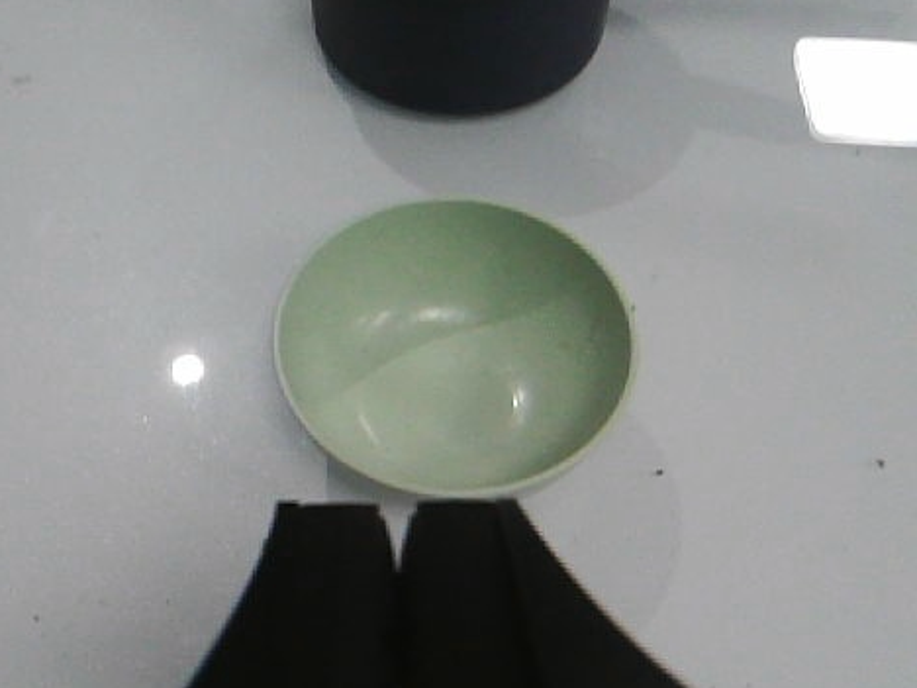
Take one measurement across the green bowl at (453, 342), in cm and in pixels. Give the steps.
Physical span ≈ 13.5 cm
Opposite edges: (275, 348), (631, 348)
Span in the image = 631 − 275 = 356 px
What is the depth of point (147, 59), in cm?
53.1
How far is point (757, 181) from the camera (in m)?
0.478
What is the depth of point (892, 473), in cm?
38.7
